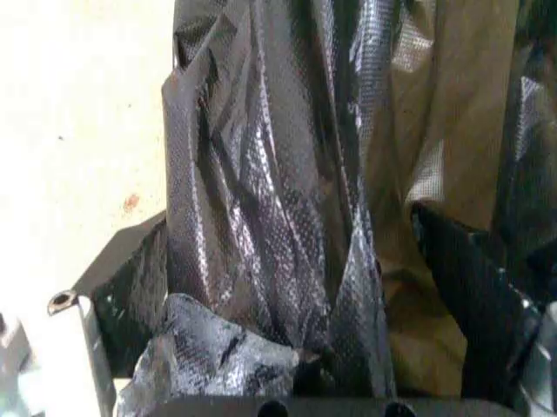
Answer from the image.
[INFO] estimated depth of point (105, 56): 32.5 cm.
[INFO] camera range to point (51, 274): 29.2 cm.
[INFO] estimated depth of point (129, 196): 31.7 cm.
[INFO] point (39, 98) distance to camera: 30.7 cm.
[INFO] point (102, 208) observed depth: 31.0 cm.
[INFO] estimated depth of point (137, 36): 33.3 cm.
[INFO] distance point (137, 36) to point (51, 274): 22.1 cm.
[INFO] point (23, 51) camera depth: 30.7 cm.
